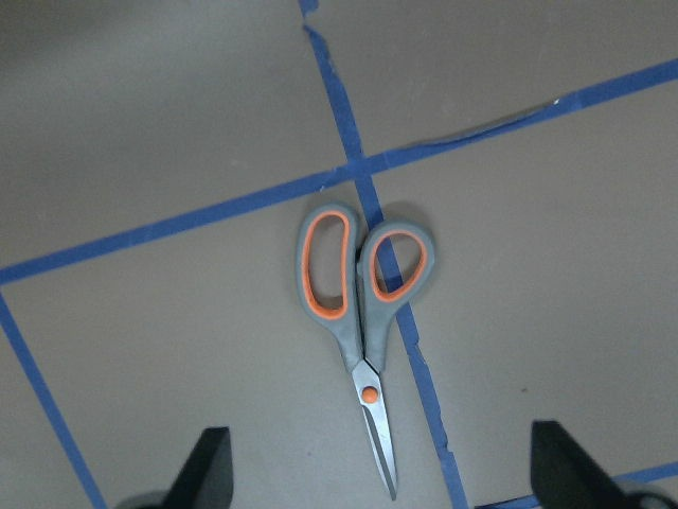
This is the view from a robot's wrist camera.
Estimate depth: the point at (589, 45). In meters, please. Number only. 0.25
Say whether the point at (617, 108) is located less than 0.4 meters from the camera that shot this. yep
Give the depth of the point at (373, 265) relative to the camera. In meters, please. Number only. 0.28
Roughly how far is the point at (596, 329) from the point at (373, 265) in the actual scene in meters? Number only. 0.14
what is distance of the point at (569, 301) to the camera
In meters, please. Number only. 0.28
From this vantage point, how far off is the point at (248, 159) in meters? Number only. 0.27
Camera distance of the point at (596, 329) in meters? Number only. 0.28
